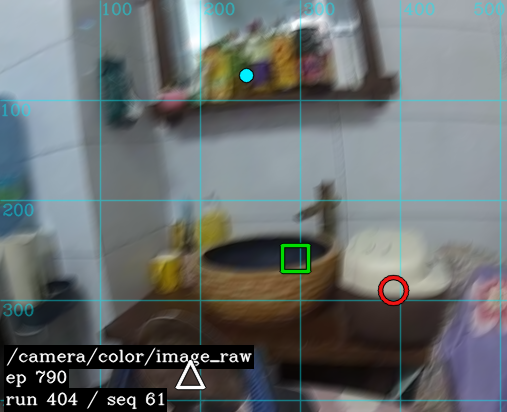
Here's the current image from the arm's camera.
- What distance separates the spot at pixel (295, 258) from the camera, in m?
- Approx. 1.032m.
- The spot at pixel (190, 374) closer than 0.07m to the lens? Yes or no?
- No.
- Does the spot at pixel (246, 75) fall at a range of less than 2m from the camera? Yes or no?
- Yes.
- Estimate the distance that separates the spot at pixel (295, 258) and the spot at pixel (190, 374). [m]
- Approx. 0.935m.
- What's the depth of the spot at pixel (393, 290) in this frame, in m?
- Approx. 0.634m.
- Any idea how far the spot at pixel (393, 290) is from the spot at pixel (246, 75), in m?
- Approx. 0.735m.
